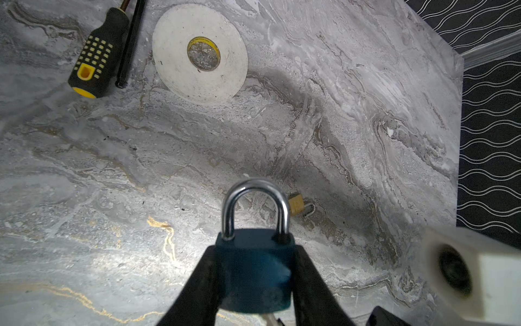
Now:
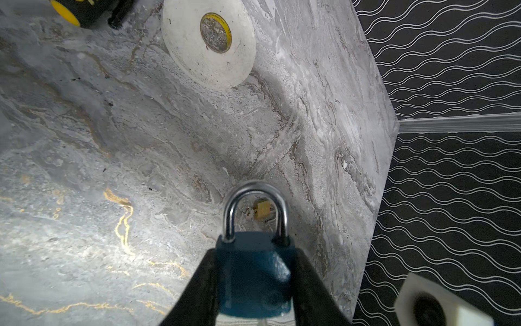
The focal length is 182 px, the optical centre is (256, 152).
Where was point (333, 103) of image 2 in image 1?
[354, 69]
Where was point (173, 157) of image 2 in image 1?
[195, 177]
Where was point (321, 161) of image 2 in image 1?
[356, 137]
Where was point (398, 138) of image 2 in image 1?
[466, 76]
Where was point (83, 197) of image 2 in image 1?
[133, 227]
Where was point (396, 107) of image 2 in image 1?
[451, 41]
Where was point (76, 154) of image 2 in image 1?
[120, 196]
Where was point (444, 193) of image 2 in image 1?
out of view
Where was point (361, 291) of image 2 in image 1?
hidden
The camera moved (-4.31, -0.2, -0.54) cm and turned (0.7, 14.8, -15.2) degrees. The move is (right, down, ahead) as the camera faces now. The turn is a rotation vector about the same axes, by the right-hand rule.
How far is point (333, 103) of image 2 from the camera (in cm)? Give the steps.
In image 1: (354, 69)
Lens distortion: small, but non-square pixels can throw off triangulation
Estimated depth ≈ 40.2 cm
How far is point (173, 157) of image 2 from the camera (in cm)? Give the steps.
In image 1: (195, 177)
Lens distortion: small
Without the rotation = (195, 177) rotated by (-0.7, -14.8, 15.2) degrees = (131, 157)
Shift in x = 131 - 173 = -42 px
Pixels from centre = 131 - 256 = -125 px
Depth = (focal length × move right - pixels from centre × move ahead) / shift = (182 × (-4.31) - (-125) × (-0.54)) / (-42) = (-784.42 - 67.5) / (-42) = -851.92 / (-42) = 20.3 cm
